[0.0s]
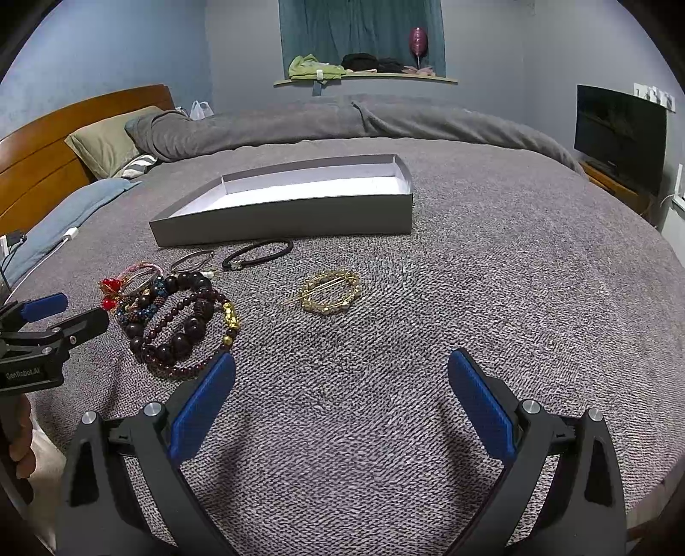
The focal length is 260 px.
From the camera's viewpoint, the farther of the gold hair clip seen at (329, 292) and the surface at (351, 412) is the gold hair clip seen at (329, 292).
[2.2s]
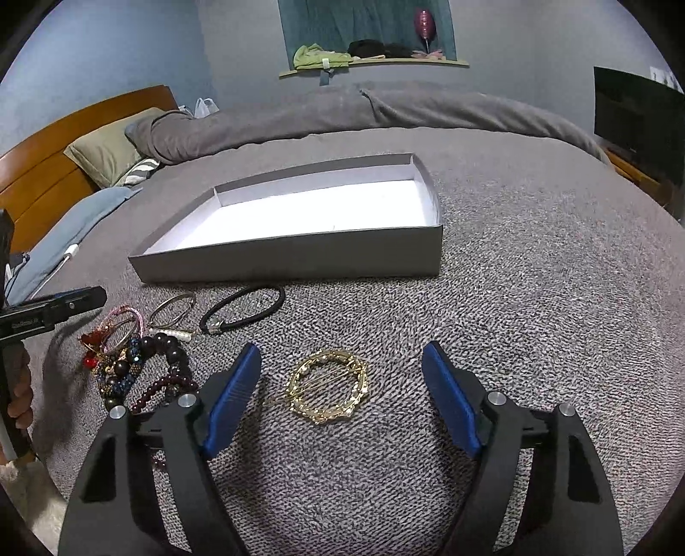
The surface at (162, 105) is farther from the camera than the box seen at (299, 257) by 1.003 m.
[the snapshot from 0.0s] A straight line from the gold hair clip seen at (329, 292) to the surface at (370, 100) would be 1.272 m long.
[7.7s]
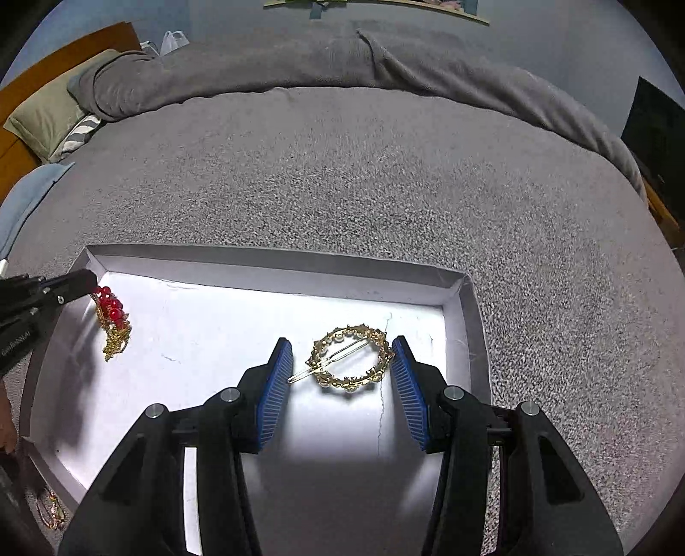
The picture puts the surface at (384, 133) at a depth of 0.280 m.
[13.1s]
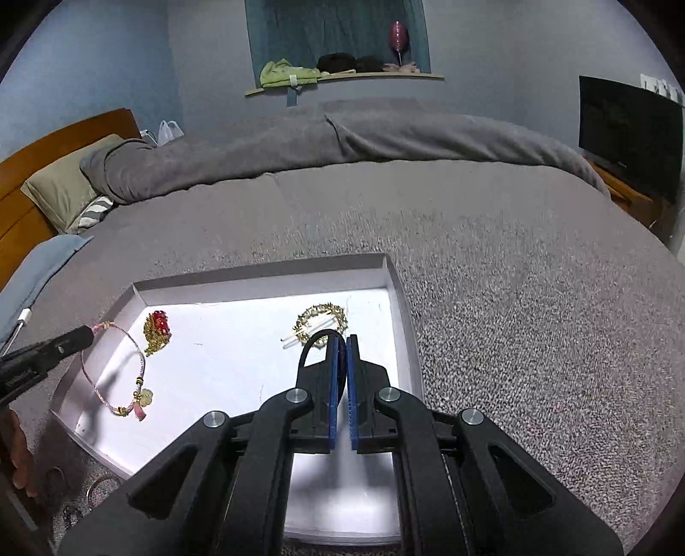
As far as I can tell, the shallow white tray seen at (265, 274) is 0.224 m from the camera.
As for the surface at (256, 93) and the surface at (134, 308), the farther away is the surface at (256, 93).
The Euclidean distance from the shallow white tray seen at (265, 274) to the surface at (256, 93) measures 2.230 m.
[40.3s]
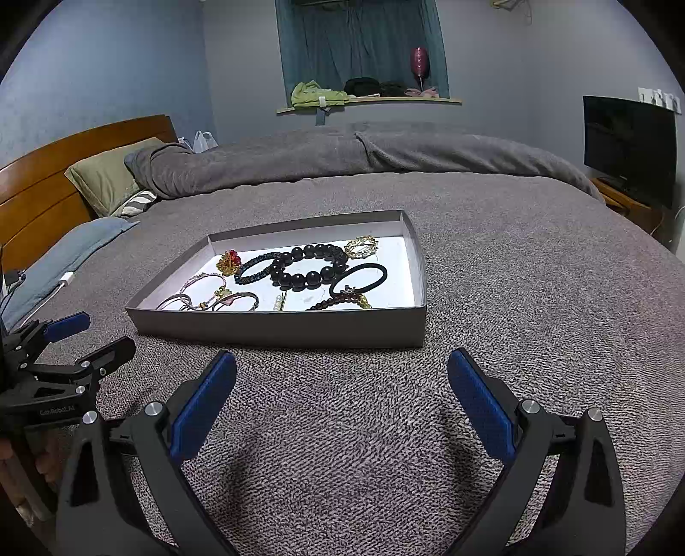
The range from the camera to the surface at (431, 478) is 0.096 m.
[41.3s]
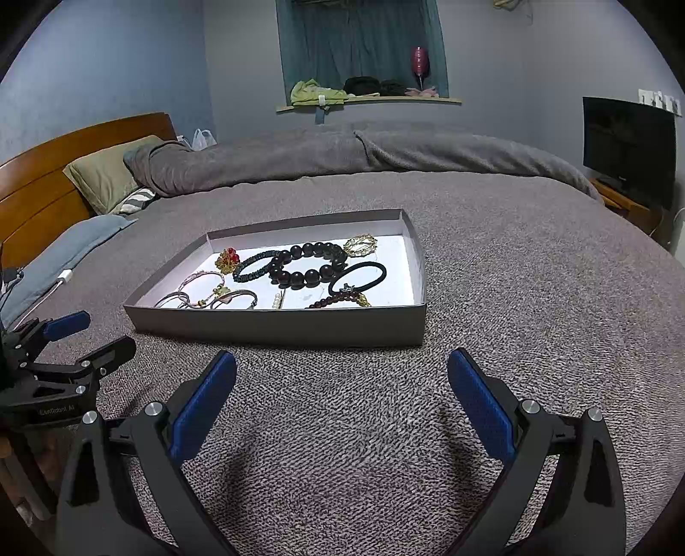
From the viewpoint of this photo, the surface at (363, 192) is 0.536 m away.
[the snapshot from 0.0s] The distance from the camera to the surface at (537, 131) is 0.609 m.
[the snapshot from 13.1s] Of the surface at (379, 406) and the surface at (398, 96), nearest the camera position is the surface at (379, 406).
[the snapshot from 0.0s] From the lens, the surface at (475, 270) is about 0.176 m away.
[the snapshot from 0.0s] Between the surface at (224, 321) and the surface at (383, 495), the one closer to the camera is the surface at (383, 495).
